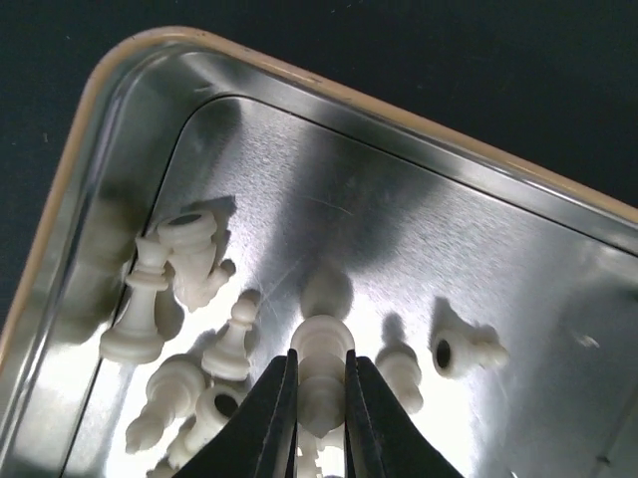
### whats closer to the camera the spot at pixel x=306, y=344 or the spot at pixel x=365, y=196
The spot at pixel x=306, y=344.

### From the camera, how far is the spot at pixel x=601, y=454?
14.2 centimeters.

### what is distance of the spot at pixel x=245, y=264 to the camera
13.3 centimeters.

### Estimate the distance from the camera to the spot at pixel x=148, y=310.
12.3 centimeters.

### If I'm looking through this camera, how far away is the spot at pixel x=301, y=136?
12.8 centimeters.

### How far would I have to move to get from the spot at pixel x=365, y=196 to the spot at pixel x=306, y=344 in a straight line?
5.2 centimeters.

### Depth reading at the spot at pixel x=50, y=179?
13.2 centimeters.

